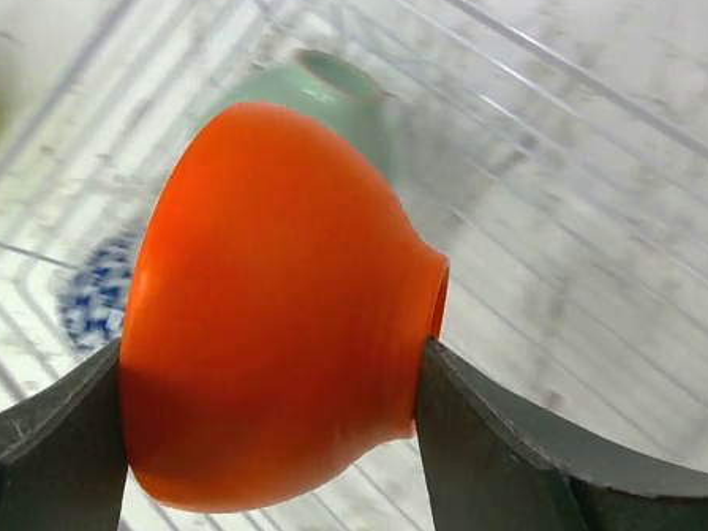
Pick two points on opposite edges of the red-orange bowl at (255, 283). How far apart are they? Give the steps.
Real span ≈ 9.2 cm
Edges: (232, 510), (331, 131)
Apparent span = √((331 - 232)² + (510 - 131)²) = 392 px
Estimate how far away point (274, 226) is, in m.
0.13
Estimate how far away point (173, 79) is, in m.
0.47
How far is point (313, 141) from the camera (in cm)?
14.7
